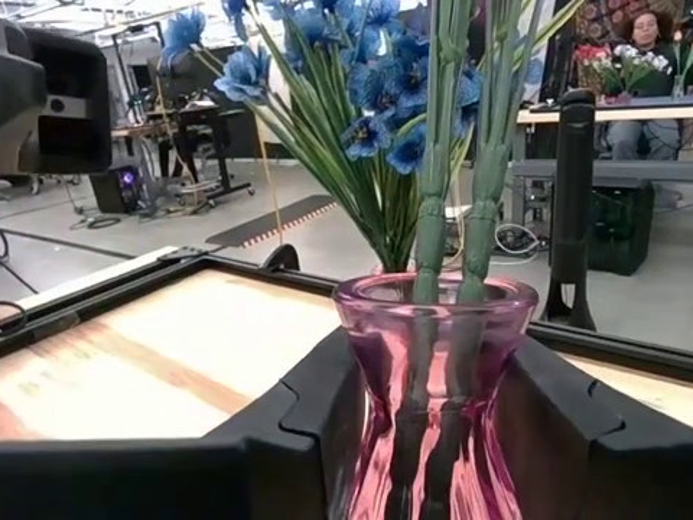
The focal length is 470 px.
Please report the distance between the lens and pixel (x=214, y=399).
Answer: 17.9 inches
Kindly provide the distance between pixel (x=150, y=175) and pixel (x=214, y=325).
Answer: 191.0 inches
What is the Euclidean distance between pixel (x=520, y=211) and pixel (x=656, y=49)?
Answer: 50.4 inches
